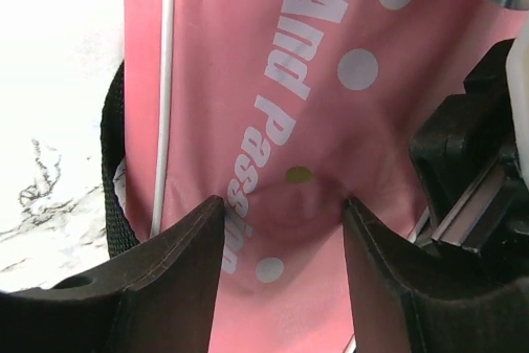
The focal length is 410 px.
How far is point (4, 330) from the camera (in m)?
0.04
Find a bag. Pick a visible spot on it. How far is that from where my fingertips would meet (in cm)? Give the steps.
Where the fingertips would meet: pixel (283, 205), depth ≈ 14.9 cm
Bag: pixel (304, 53), depth ≈ 12.5 cm
Ahead = object depth − fingertip depth = 12.5 − 14.9 = -2.4 cm
Right of the fingertips ≈ 0.7 cm
Down from the fingertips ≈ -4.9 cm
Total distance = √(ahead² + right² + down²) = √((-2.4)² + 0.7² + (-4.9)²) = 5.5 cm
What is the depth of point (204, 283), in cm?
11.5
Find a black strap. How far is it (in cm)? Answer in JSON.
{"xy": [120, 235], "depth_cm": 15.5}
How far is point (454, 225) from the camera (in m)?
0.08
